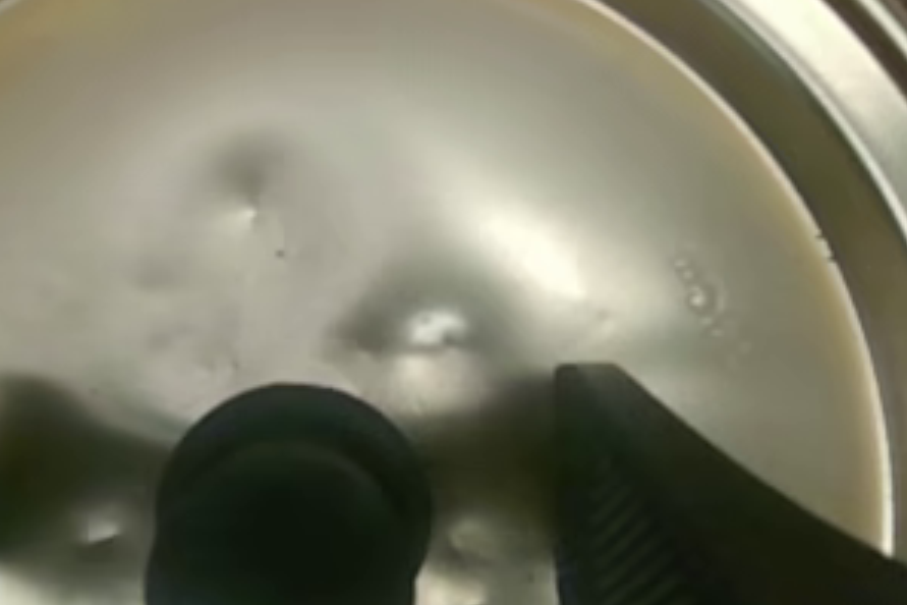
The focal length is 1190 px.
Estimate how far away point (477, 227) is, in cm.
13.2
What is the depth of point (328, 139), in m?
0.13
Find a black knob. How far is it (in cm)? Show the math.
Position in the image: (291, 542)
Edges: (156, 529), (414, 581)
Size in pixels = √((414 − 156)² + (581 − 529)²) = 263 px
Real size ≈ 2.2 cm
Distance from the camera = focal length × real size / size in pixels = 1190 × 2.2 / 263 = 10.0 cm
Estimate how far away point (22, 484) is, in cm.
12.5
